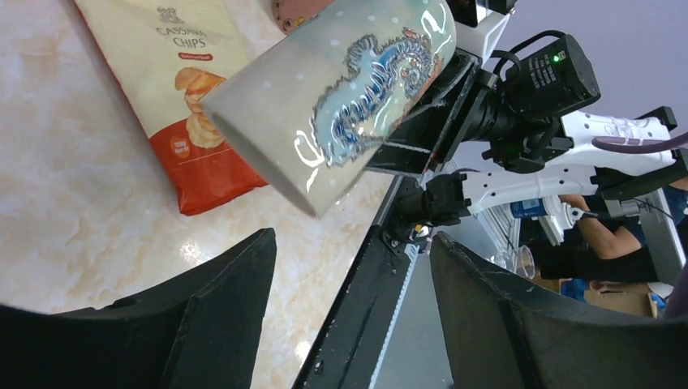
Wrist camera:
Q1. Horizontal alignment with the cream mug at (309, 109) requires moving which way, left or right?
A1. Left

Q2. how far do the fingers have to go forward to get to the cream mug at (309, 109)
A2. Approx. 2.2 inches

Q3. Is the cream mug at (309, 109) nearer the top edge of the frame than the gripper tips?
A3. Yes

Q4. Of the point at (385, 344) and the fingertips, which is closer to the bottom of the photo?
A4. The point at (385, 344)

